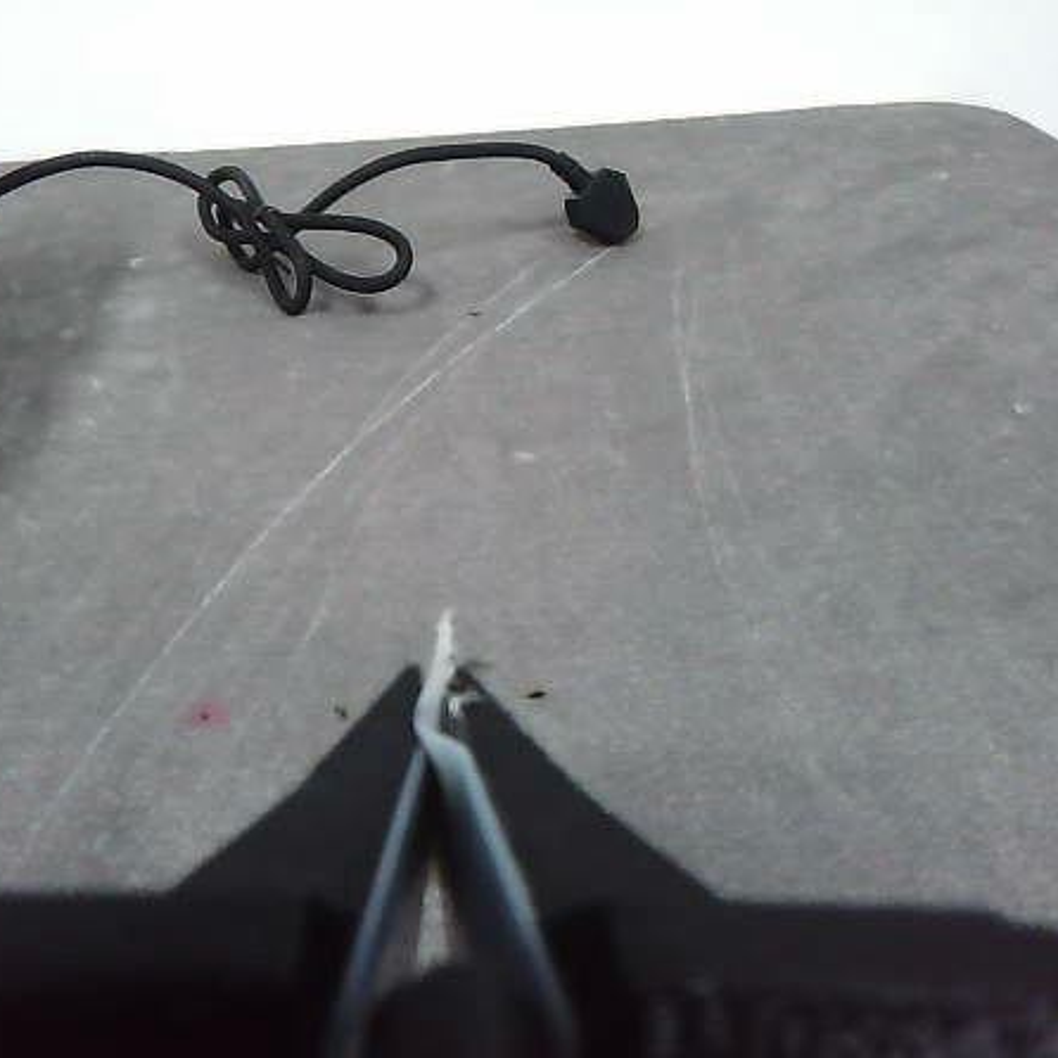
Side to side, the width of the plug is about 0.04 m.
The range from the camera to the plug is 0.53 m.
